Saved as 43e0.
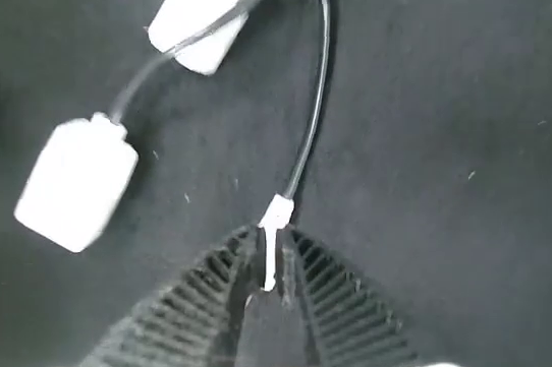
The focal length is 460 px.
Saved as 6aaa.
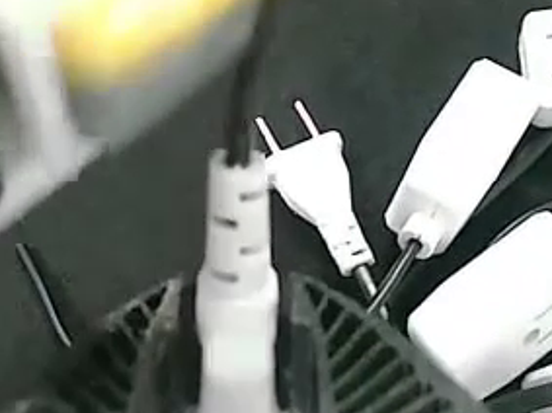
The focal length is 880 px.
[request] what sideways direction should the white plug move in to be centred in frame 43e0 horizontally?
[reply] right
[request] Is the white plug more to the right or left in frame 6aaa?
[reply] right
